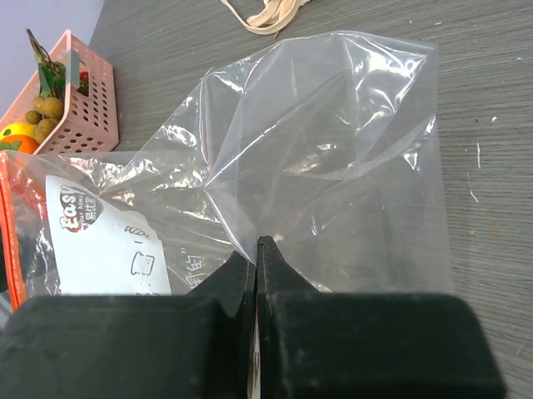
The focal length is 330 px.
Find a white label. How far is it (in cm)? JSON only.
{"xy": [108, 251], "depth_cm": 15.1}
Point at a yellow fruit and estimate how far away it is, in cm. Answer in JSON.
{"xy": [52, 107], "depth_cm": 43.6}
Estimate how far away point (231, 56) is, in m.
0.38
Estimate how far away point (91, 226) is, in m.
0.16
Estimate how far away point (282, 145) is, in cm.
22.6
